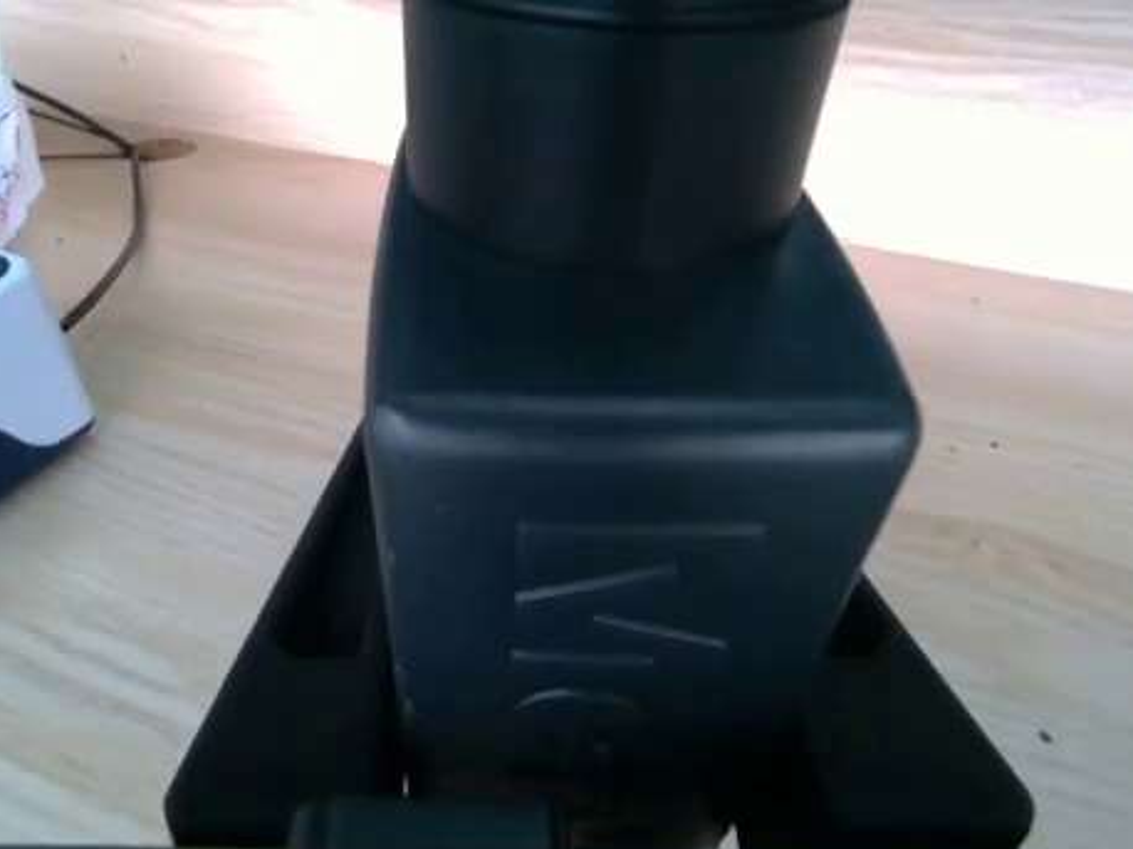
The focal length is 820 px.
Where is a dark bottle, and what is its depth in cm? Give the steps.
Position in the image: (639, 429)
Edges: (369, 388), (909, 388)
Size in pixels = 909 - 369 = 540 px
Real size ≈ 3.7 cm
Depth = focal length * real size / size in pixels = 820 * 3.7 / 540 = 5.6 cm
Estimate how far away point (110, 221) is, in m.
0.471
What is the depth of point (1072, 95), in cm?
36.9
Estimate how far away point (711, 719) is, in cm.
7.3
